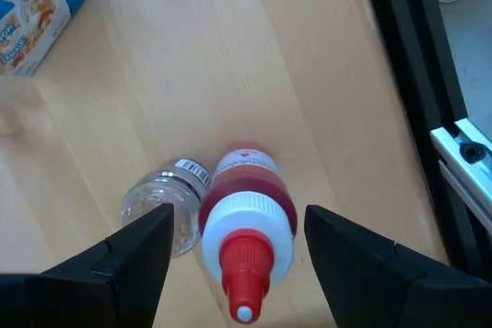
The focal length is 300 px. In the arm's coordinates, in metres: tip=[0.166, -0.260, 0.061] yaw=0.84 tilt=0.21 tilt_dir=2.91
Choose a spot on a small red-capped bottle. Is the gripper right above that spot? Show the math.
Small red-capped bottle: at (248, 212)
Spot straight below the gripper: (238, 217)
Error right in the picture ≈ 0.003 m
Error up in the picture ≈ 0.010 m
Picture right, in the arm's axes = (cos(yaw), sin(yaw)) = (cos(0.84), sin(0.84)) = (0.667, 0.745)
Picture up, in the arm's axes = (-sin(yaw), cos(yaw)) = (-0.745, 0.667)
Move = error right * picture right + error up * picture up = 0.003 * (0.667, 0.745) + 0.010 * (-0.745, 0.667) = (-0.005, 0.009) m
Goal = tip + move = (0.166, -0.260) + (-0.005, 0.009) = (0.161, -0.251) m
Length of the move = sqrt((-0.005)^2 + 0.009^2) = 0.010 m
Lined up (within 0.02 m)? 0.010 < 0.02, so yes
